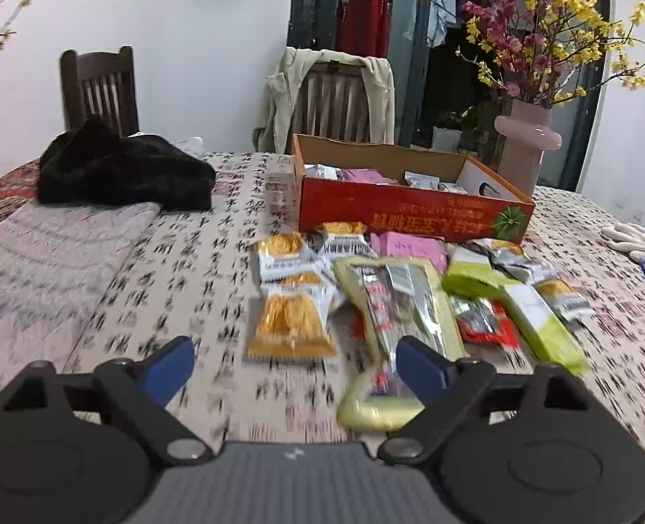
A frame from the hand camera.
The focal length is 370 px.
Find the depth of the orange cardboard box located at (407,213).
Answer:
42.9 cm
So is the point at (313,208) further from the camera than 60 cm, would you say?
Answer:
no
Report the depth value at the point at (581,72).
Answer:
193.2 cm
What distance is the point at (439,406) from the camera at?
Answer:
7.5 cm
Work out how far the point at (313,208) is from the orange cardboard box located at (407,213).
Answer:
11.2 cm
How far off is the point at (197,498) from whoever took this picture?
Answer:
4.6 cm
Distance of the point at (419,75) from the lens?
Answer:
194.7 cm
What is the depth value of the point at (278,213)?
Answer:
47.0 cm
